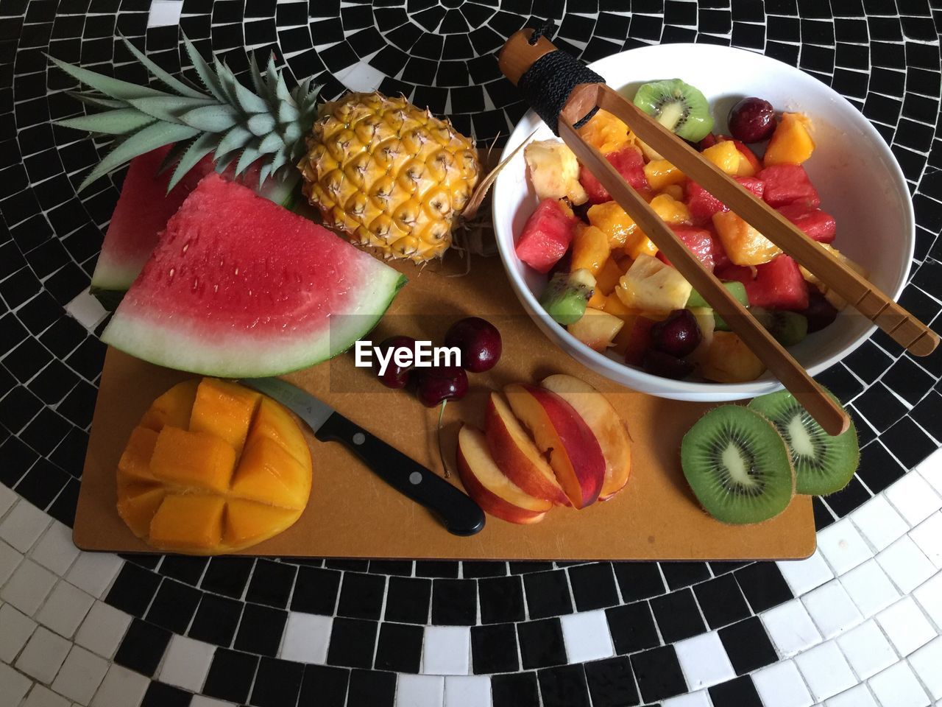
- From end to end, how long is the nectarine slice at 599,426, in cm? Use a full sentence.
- The length of the nectarine slice at 599,426 is about 6.4 centimeters.
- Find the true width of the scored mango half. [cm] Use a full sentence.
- The real width of the scored mango half is roughly 8.9 centimeters.
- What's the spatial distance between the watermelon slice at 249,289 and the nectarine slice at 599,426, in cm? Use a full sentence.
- The nectarine slice at 599,426 lies at a distance from the watermelon slice at 249,289 of about 20.2 centimeters.
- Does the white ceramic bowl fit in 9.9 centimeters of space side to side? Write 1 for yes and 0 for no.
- 0
